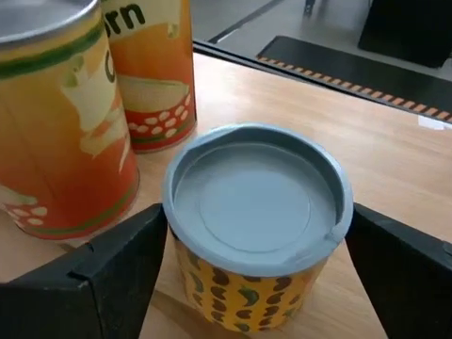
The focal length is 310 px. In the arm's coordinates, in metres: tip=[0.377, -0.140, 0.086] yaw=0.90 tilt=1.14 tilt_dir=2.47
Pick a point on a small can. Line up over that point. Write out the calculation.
Small can: pixel (254, 203)
Going straight down, the gripper lands at: (261, 222)
Error right in the image: about -0.002 m
Error up in the image: about 0.002 m
Image right, in the arm's axes = (cos(yaw), sin(yaw)) = (cos(0.90), sin(0.90)) = (0.622, 0.783)
Image up, in the arm's axes = (-sin(yaw), cos(yaw)) = (-0.783, 0.622)
Move = error right * image right + error up * image up = -0.002 * (0.622, 0.783) + 0.002 * (-0.783, 0.622) = (-0.003, 0.000) m
Target = tip + move = (0.377, -0.140) + (-0.003, 0.000) = (0.374, -0.140) m
Length of the move = sqrt((-0.003)^2 + 0.000^2) = 0.003 m
Lined up before moving (within 0.02 m)? 0.003 < 0.02, so yes
